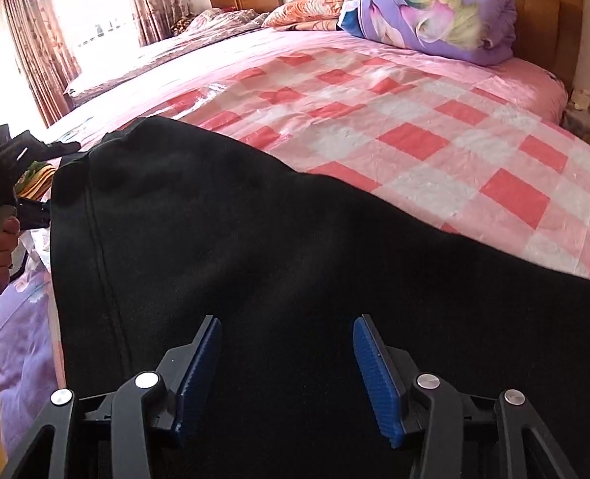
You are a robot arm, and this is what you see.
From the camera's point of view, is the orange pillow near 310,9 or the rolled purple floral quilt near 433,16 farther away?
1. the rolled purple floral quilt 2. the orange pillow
2.
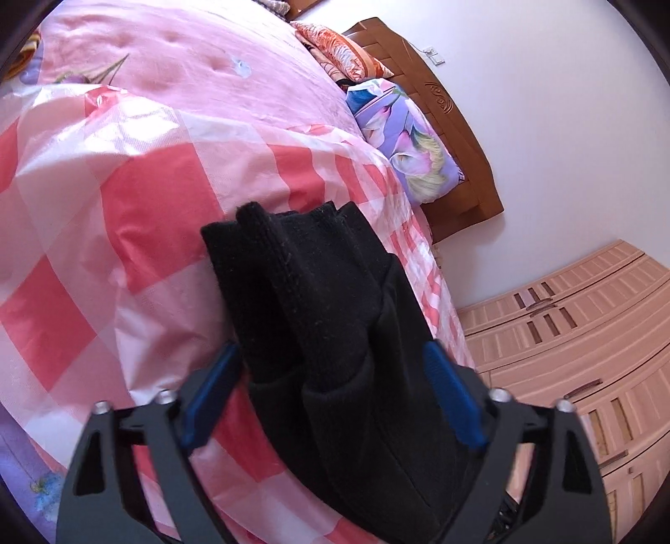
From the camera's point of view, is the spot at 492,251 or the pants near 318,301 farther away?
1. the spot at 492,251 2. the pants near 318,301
1.
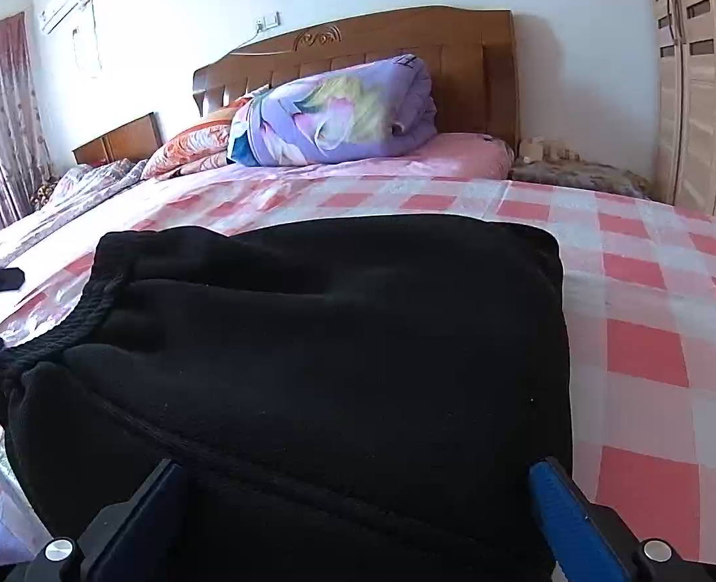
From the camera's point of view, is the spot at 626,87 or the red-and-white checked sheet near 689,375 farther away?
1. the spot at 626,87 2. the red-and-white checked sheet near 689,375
1.
